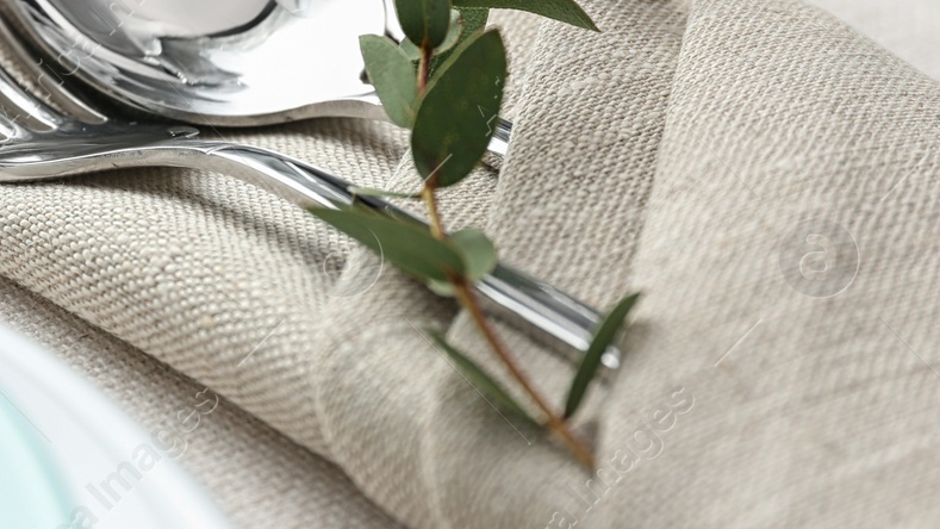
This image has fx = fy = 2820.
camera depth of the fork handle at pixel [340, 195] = 34.2 centimeters
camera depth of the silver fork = 37.4 centimeters
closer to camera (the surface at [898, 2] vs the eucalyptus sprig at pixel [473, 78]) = the eucalyptus sprig at pixel [473, 78]
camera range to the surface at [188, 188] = 36.4 centimeters
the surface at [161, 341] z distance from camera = 34.4 centimeters
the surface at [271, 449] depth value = 33.8 centimeters
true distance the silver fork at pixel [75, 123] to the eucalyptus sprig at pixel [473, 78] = 7.2 centimeters
